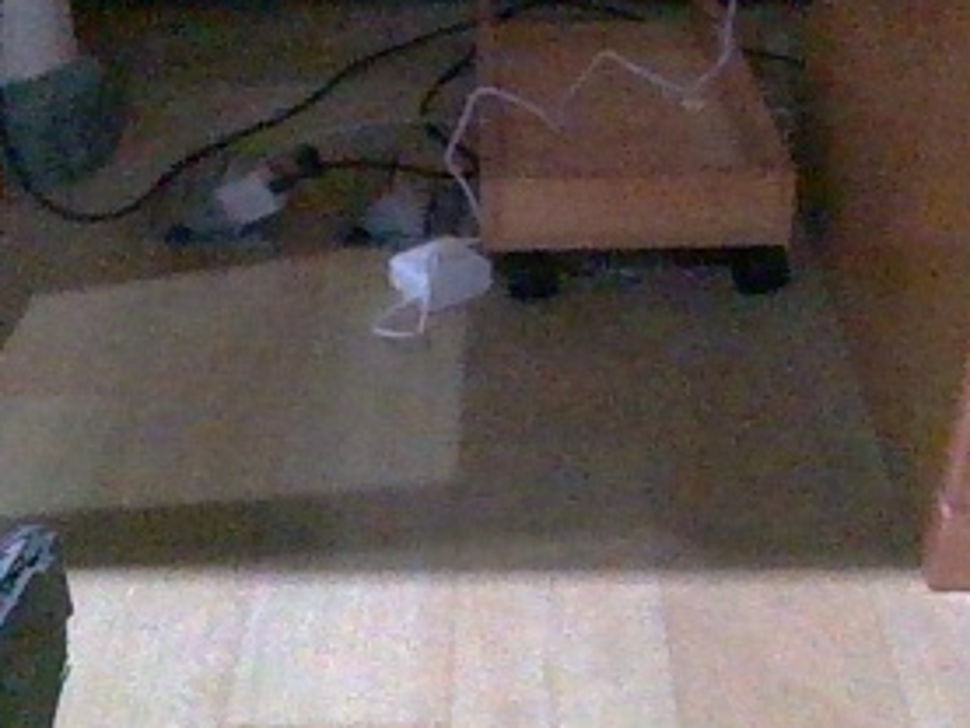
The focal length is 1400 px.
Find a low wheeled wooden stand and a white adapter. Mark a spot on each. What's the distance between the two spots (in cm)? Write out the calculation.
Low wheeled wooden stand: at (642, 169), depth: about 116.8 cm
White adapter: at (442, 274), depth: about 114.3 cm
Offset in the image plane: about 18.7 cm
Depth offset = 116.8 - 114.3 = 2.5 cm
Distance = sqrt(offset in the image plane^2 + depth offset^2) = sqrt(18.7^2 + 2.5^2) = 18.9 cm
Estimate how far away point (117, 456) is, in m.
0.990
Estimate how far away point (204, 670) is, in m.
0.817
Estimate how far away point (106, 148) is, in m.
1.381
